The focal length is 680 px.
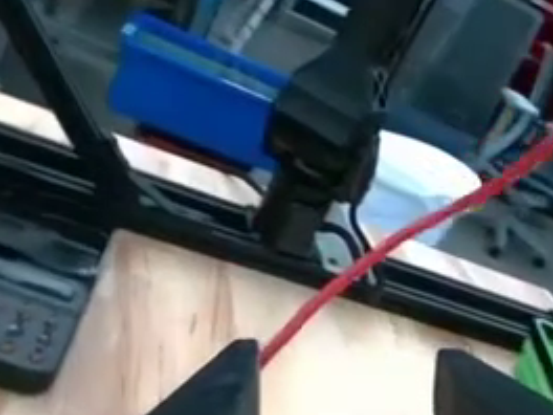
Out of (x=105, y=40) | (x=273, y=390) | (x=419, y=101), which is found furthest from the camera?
(x=419, y=101)

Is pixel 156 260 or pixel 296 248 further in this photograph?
pixel 296 248

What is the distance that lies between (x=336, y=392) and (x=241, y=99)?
155.3 centimetres

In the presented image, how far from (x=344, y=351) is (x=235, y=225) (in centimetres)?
14.7

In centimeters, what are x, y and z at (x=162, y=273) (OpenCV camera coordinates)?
(-8.1, 4.8, 48.4)

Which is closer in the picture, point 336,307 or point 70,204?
point 70,204

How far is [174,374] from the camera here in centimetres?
39.2

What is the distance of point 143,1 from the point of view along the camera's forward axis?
3.032 metres

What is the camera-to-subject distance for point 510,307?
2.171 ft

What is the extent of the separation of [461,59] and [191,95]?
1429 mm

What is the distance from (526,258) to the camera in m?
3.598

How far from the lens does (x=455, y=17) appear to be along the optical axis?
289.4 centimetres

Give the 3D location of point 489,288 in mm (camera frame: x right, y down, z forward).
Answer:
(234, 89, 738)

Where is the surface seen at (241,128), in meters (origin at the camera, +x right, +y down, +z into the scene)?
(-0.098, -0.222, 1.969)

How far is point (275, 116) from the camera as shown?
1.726 feet

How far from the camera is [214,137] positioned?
1984mm

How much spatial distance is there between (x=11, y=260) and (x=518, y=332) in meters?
0.450

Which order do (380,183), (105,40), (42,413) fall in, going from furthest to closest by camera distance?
1. (105,40)
2. (380,183)
3. (42,413)

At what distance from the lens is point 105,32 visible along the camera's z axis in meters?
2.508

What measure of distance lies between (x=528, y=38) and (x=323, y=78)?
256.3 cm

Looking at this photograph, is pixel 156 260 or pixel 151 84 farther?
pixel 151 84

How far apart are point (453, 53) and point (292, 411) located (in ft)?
8.869

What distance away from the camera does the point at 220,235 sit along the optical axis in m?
0.534
